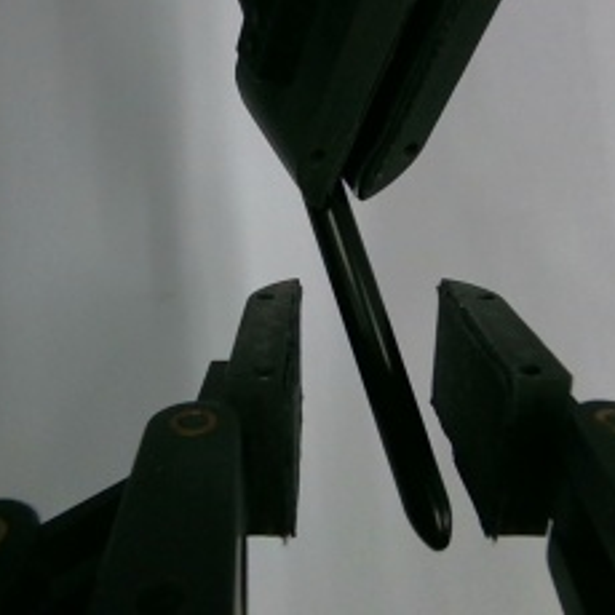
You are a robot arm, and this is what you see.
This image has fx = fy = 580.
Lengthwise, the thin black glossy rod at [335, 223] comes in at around 2 in.
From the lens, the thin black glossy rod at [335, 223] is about 4 in away.
